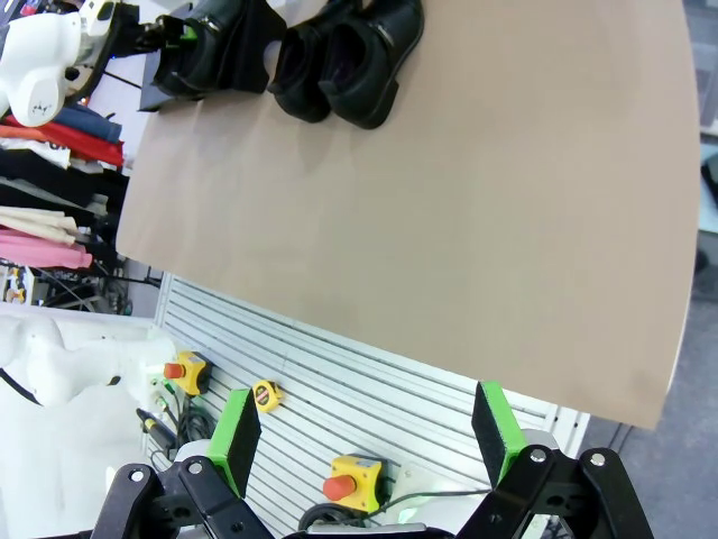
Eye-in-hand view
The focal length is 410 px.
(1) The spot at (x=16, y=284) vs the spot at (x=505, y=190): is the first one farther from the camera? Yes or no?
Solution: Yes.
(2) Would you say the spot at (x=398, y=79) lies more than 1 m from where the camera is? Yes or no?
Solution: No.
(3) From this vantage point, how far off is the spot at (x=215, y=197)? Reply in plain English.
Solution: From the viewpoint of this photo, the spot at (x=215, y=197) is 0.72 m away.
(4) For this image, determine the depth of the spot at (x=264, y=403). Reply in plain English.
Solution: The z-distance from the camera to the spot at (x=264, y=403) is 0.75 m.
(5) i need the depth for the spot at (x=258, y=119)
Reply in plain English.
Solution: The z-distance from the camera to the spot at (x=258, y=119) is 0.68 m.
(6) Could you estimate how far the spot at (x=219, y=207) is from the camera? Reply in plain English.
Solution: The camera's distance to the spot at (x=219, y=207) comes out to 0.71 m.
